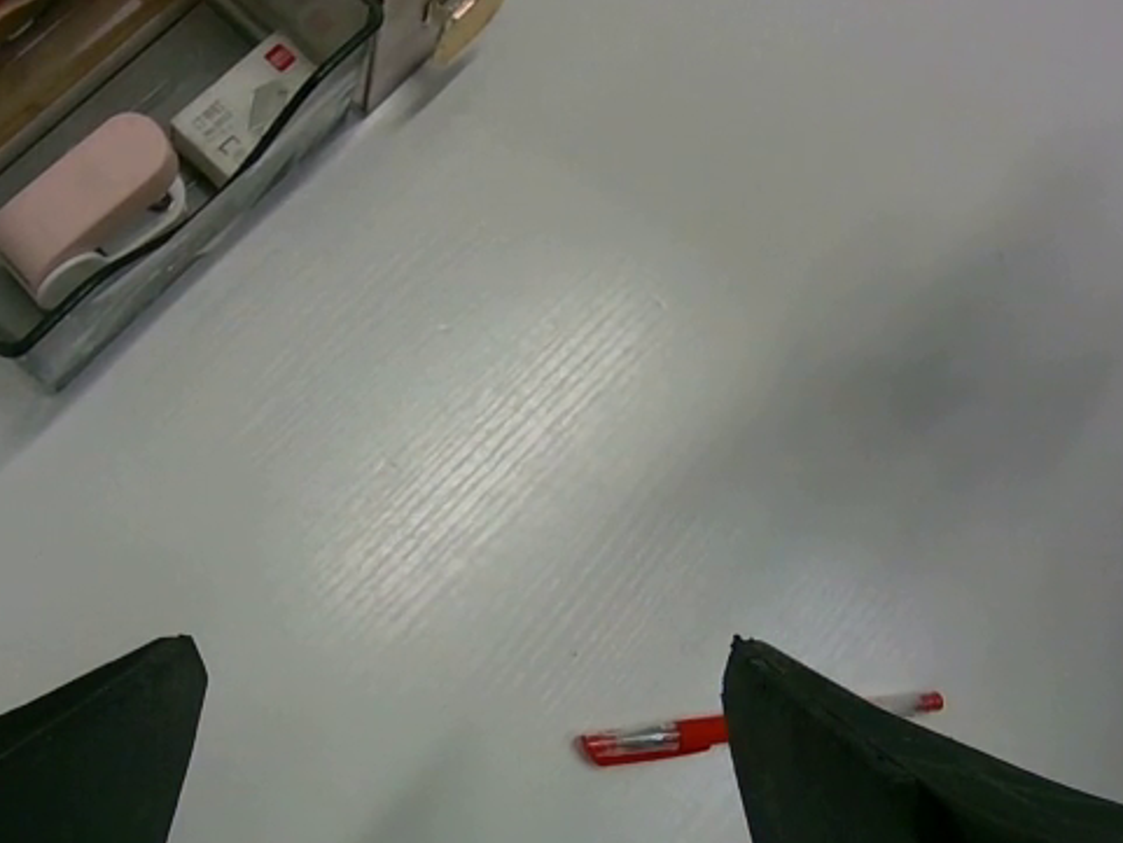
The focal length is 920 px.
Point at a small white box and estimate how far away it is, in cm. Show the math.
Position in the image: (234, 113)
Endpoints: (190, 159), (297, 52)
Size in pixels = √((297 - 190)² + (159 - 52)²) = 151 px
Real size ≈ 5.5 cm
Depth = focal length × real size / size in pixels = 920 × 5.5 / 151 = 33.5 cm
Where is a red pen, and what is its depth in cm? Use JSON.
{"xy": [689, 734], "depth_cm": 33.8}
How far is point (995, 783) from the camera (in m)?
0.085
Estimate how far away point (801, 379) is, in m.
0.372
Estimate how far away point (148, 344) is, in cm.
32.0
